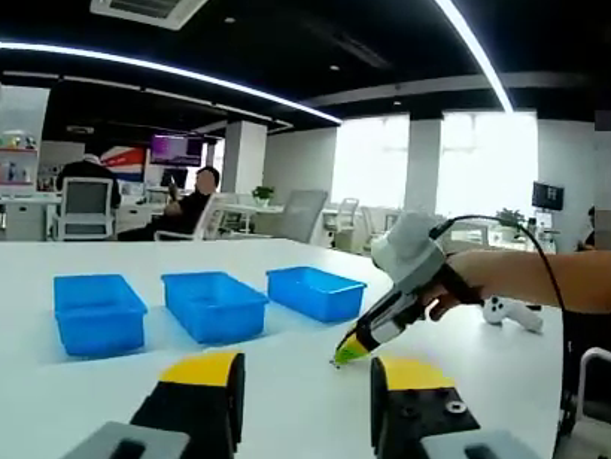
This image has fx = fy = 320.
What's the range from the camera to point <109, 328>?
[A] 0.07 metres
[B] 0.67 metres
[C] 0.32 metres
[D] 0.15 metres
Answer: [C] 0.32 metres
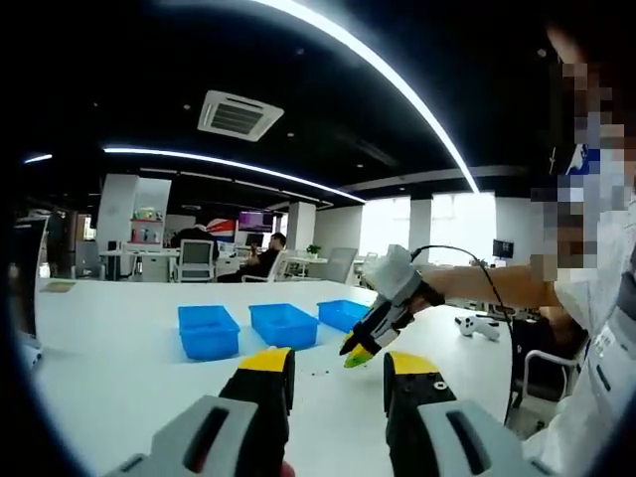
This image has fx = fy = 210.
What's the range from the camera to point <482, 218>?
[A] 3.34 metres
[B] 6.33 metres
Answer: [A] 3.34 metres
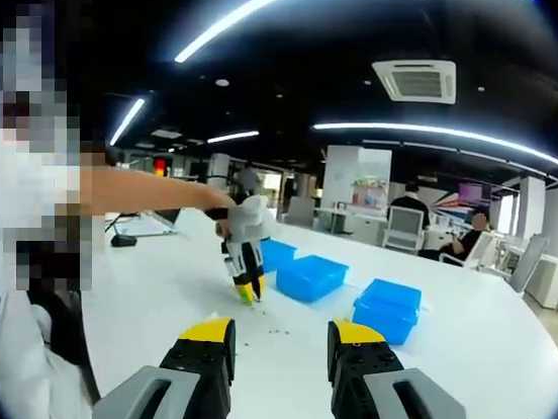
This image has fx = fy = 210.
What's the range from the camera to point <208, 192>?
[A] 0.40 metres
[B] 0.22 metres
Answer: [A] 0.40 metres
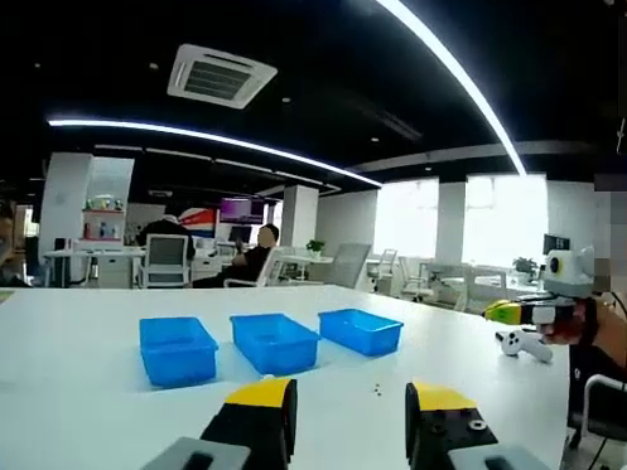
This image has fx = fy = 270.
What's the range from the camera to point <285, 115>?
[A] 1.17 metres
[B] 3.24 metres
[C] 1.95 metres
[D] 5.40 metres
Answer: [B] 3.24 metres
